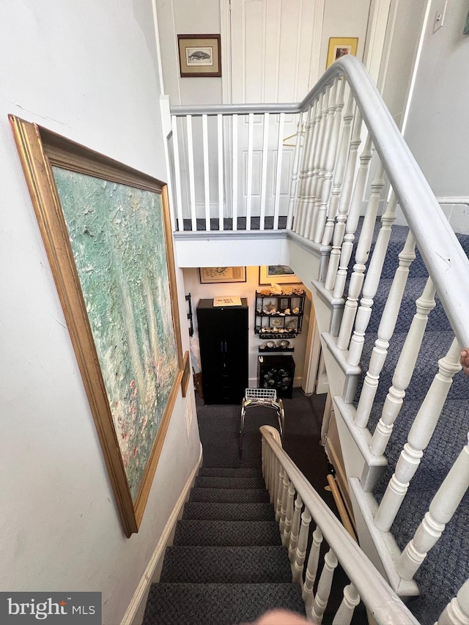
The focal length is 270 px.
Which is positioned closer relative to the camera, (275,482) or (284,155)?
(275,482)

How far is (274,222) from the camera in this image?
77.7 inches

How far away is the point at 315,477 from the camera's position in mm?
3197

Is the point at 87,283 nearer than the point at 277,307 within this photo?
Yes

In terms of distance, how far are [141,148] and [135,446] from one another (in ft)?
3.92

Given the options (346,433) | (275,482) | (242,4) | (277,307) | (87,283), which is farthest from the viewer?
(277,307)

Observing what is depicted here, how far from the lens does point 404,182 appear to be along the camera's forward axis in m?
0.71

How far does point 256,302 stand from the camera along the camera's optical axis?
4000mm

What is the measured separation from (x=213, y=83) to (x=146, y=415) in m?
3.12

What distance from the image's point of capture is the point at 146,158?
124cm

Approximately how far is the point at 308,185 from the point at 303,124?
484 mm

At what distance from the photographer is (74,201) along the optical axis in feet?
1.94

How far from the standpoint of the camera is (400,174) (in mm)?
725

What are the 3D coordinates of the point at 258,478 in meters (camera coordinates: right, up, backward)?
(0.23, -1.57, -2.56)

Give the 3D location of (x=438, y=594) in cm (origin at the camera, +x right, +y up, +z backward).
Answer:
(47, -65, -62)

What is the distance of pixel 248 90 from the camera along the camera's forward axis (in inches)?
107

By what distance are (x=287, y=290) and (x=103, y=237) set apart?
3.48 meters

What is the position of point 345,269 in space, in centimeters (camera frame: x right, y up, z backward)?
(46, 18, -113)

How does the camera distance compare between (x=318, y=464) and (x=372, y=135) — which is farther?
(x=318, y=464)

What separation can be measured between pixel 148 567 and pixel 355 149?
190 cm

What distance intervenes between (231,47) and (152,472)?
137 inches

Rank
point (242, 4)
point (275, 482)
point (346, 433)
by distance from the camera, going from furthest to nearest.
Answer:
1. point (242, 4)
2. point (275, 482)
3. point (346, 433)

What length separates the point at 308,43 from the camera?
101 inches
